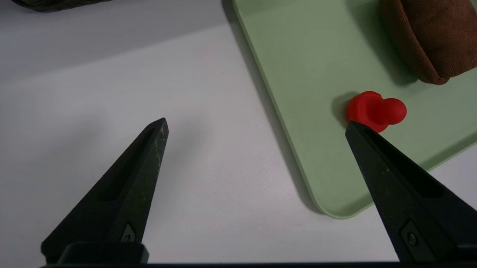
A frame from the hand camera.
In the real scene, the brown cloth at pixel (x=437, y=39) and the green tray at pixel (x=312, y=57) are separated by 12 cm, point to point.
